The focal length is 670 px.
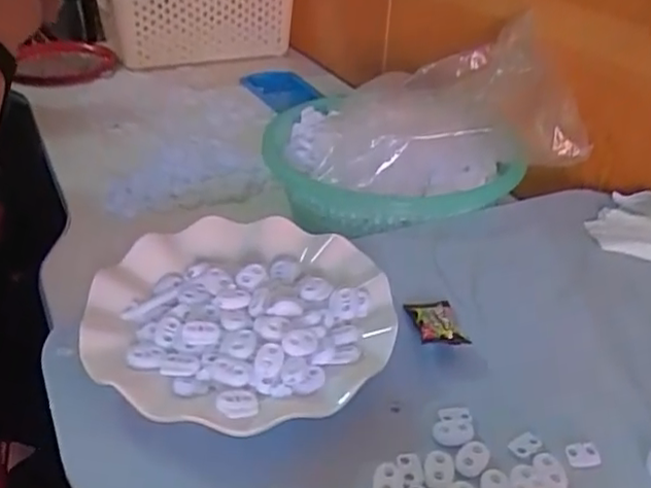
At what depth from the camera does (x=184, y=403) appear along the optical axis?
1.159 feet

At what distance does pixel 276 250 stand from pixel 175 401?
0.479 ft

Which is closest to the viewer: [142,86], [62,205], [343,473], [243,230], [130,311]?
[343,473]

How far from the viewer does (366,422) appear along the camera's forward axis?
0.360 meters

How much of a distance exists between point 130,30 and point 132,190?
0.483m

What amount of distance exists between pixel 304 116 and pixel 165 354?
1.172 ft

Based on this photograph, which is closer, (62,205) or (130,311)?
(130,311)

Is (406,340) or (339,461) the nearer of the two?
(339,461)

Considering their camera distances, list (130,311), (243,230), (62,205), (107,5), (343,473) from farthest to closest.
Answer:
(107,5)
(62,205)
(243,230)
(130,311)
(343,473)

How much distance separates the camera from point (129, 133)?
90.5cm

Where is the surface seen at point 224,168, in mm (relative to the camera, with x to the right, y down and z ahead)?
(-118, -88, 783)

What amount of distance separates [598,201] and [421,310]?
0.239 meters

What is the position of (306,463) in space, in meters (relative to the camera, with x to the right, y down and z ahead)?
(-0.010, 0.110, 0.337)

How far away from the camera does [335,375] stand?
1.242 feet

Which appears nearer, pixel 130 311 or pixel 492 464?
pixel 492 464

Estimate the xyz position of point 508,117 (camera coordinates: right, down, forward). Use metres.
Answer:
(0.160, -0.110, 0.590)

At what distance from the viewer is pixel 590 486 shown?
35.0cm

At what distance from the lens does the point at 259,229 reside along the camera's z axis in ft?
1.581

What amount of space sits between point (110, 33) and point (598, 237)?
3.137 feet

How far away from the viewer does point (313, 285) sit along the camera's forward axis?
0.433m

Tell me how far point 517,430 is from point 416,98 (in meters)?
0.408

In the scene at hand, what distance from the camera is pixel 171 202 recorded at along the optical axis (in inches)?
28.18

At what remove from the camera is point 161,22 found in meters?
1.183
